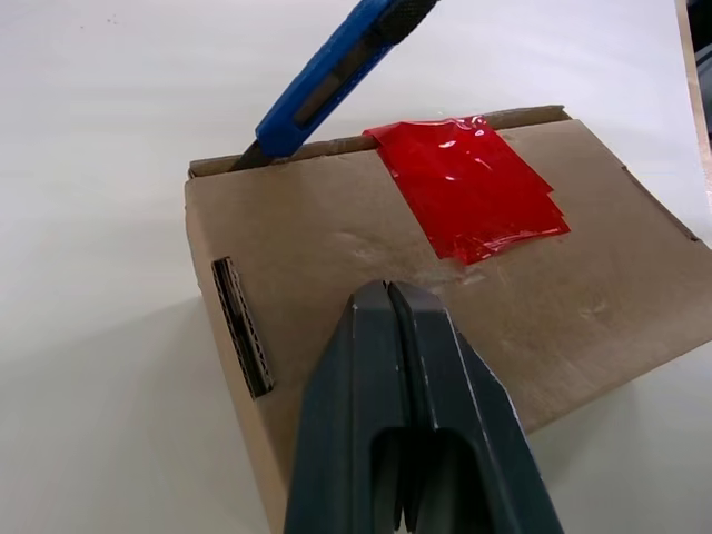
depth of the spot at pixel (418,269) 4.4 inches
depth of the cutter near (324,81) 4.6 inches
depth of the spot at pixel (224,295) 3.8 inches
depth of the spot at pixel (347,160) 5.0 inches
depth of the spot at pixel (336,190) 4.7 inches
depth of the spot at pixel (264,302) 3.9 inches
Give me the direct distance from the spot at pixel (336,190) to the cutter near (324,81). 1.1 inches
So how far away from us is the spot at pixel (566,255) in this picture? 4.8 inches
